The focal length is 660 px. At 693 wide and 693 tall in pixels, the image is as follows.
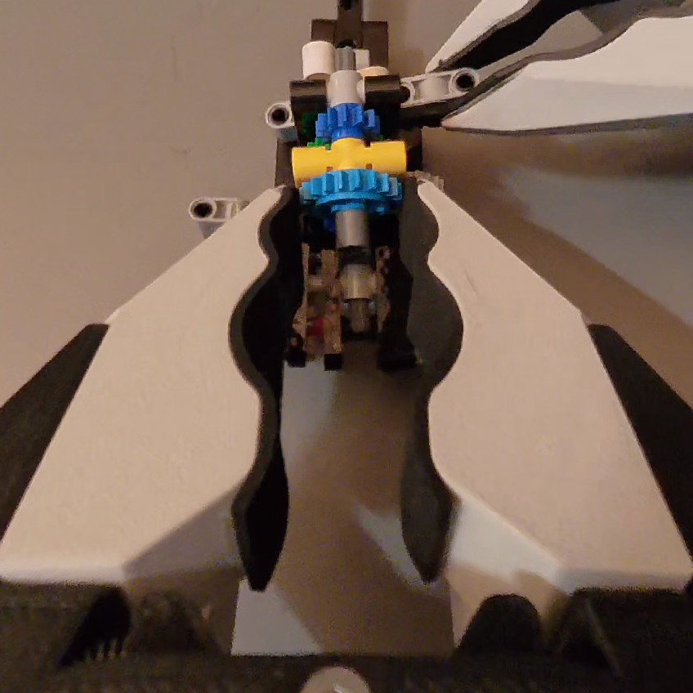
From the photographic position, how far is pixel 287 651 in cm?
16.3

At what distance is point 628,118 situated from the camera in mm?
140

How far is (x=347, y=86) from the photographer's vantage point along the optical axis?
13.8 centimetres

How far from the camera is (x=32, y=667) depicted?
0.061 meters

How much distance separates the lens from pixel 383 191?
5.18 inches
